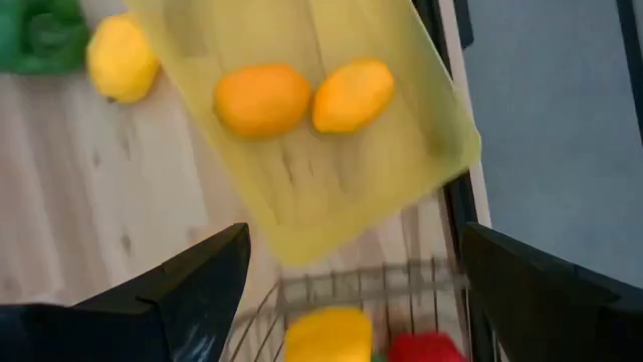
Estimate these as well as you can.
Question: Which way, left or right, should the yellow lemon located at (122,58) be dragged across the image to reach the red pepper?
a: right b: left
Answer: a: right

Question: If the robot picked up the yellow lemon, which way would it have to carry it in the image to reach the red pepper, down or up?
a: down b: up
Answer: a: down

